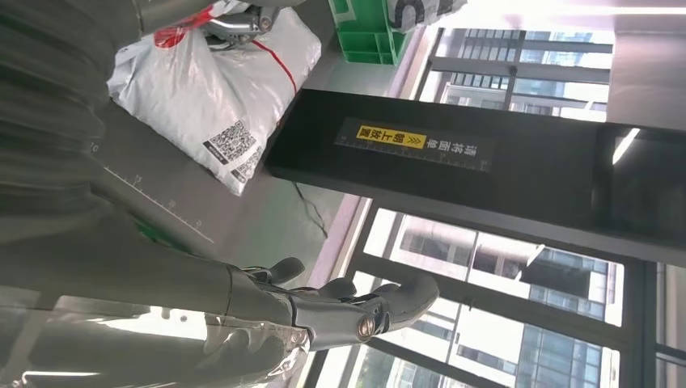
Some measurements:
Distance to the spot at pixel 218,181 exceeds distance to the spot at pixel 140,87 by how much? 13 cm
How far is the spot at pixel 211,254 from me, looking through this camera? 44 cm
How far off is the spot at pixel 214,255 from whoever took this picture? 45 cm
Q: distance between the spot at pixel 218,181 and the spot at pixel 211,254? 9 cm
